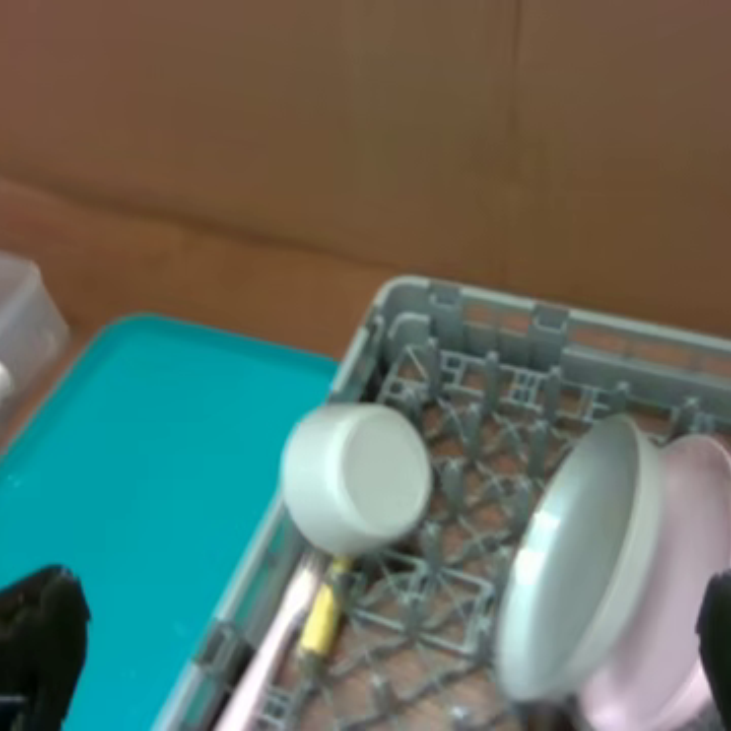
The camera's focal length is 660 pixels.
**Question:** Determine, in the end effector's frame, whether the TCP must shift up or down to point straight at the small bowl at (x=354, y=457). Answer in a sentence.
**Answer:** To aim directly at the small bowl at (x=354, y=457), the end effector must shift, in its own frame, down.

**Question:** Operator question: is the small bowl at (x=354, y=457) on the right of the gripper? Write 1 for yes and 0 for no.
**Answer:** 0

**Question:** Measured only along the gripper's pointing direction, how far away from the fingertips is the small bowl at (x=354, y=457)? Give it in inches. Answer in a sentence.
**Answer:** The axial distance from the jaws to the small bowl at (x=354, y=457) is 12.7 inches.

